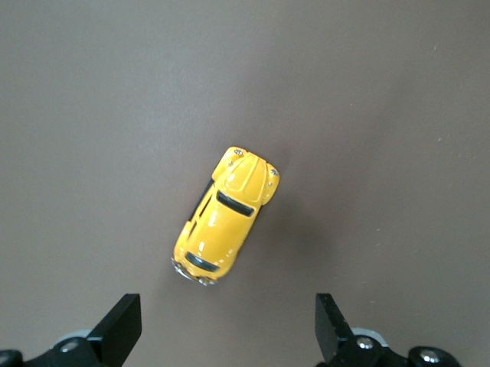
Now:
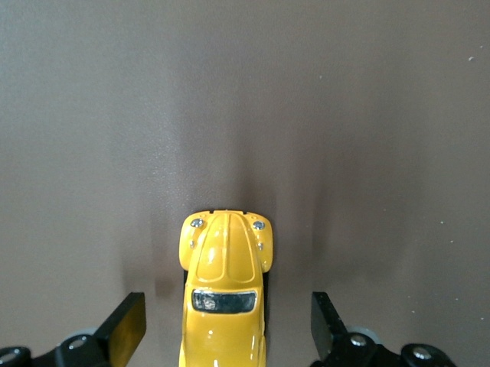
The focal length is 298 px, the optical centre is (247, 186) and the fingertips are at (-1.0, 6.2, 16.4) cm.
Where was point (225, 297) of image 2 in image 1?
[236, 203]
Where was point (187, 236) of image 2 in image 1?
[228, 157]
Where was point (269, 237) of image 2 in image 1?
[276, 182]
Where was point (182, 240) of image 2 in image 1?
[224, 158]
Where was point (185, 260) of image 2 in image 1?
[217, 172]
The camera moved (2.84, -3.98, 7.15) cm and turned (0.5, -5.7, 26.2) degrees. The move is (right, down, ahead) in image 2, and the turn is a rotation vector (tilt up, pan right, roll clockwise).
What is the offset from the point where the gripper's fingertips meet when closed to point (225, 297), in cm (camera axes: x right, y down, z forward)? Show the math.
In image 1: (236, 203)
Lens distortion: small
Corrected for the turn = (236, 203) rotated by (-0.5, 5.7, -26.2) degrees = (274, 202)
Shift in y = 202 − 297 = -95 px
Pixels from centre = 202 − 186 = 16 px
Depth = (focal length × move down − pixels from centre × move ahead) / shift = (298 × (-3.98) − 16 × 7.15) / (-95) = (-1186.04 − 114.4) / (-95) = -1300.44 / (-95) = 13.7 cm
Right of the camera = (x − centre x) × depth / focal length = (225 − 247) × 13.7 / 298 = -1.0 cm
Down from the camera = (y − centre y) × depth / focal length = (297 − 186) × 13.7 / 298 = 5.1 cm
Offset = (right, down, depth) − fingertips = (-1.0, 5.1, 13.7) − (-1.0, 6.2, 16.4) = (0.0, -1.1, -2.7) cm
Between the fingers? maybe
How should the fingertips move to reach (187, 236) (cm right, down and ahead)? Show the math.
In image 1: (228, 157)
Lens distortion: small
Corrected for the turn = (228, 157) rotated by (-0.5, 5.7, -26.2) degrees = (246, 164)
Shift in y = 164 − 236 = -72 px
Pixels from centre = 164 − 186 = -22 px
Depth = (focal length × move down − pixels from centre × move ahead) / shift = (298 × (-3.98) − (-22) × 7.15) / (-72) = (-1186.04 − (-157.3)) / (-72) = -1028.74 / (-72) = 14.3 cm
Right of the camera = (x − centre x) × depth / focal length = (187 − 247) × 14.3 / 298 = -2.9 cm
Down from the camera = (y − centre y) × depth / focal length = (236 − 186) × 14.3 / 298 = 2.4 cm
Offset = (right, down, depth) − fingertips = (-2.9, 2.4, 14.3) − (-1.0, 6.2, 16.4) = (-1.9, -3.8, -2.1) cm
Between the fingers? no
